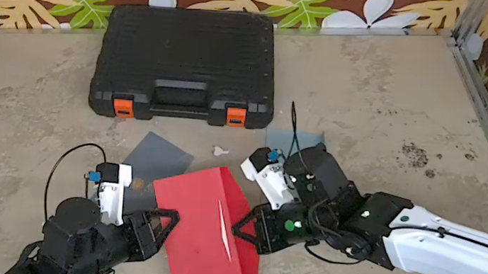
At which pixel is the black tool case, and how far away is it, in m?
(204, 64), 1.122 m
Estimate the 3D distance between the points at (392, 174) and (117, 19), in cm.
65.4
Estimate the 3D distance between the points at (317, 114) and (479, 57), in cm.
45.2
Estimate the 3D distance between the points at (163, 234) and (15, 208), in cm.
34.6
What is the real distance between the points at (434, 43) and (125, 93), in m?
0.743
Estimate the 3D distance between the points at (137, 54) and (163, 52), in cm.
5.7
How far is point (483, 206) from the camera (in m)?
0.960
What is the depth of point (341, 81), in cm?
114.9
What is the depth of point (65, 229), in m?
0.631
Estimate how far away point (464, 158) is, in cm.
102.3
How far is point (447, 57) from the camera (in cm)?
121.5
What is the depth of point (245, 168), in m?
0.795
